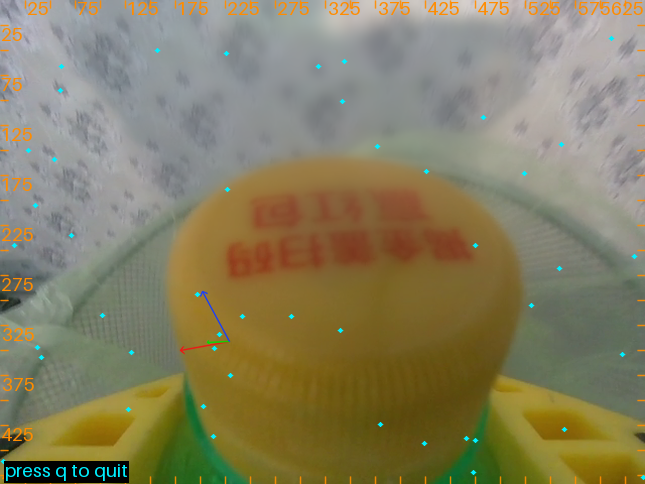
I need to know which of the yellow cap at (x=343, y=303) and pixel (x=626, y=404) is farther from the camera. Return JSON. {"value": "pixel (x=626, y=404)"}
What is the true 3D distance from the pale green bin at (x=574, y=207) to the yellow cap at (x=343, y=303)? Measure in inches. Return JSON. {"value_in": 6.7}
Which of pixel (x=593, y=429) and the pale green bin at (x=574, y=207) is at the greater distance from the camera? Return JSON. {"value": "pale green bin at (x=574, y=207)"}
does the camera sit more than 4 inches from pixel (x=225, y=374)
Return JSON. {"value": false}
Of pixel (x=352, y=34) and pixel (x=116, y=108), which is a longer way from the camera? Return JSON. {"value": "pixel (x=116, y=108)"}
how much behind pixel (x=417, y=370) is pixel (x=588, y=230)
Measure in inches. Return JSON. {"value_in": 4.9}
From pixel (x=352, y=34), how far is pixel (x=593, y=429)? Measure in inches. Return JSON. {"value_in": 11.8}
